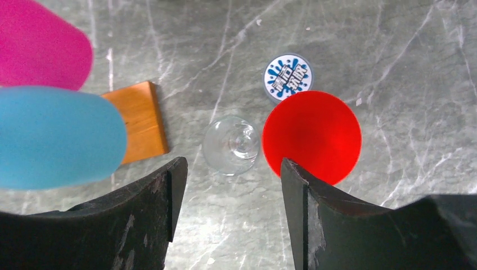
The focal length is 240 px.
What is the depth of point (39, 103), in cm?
15.6
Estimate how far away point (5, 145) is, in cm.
13.9
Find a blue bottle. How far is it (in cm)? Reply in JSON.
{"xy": [63, 135], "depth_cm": 16.4}
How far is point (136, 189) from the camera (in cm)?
9.5
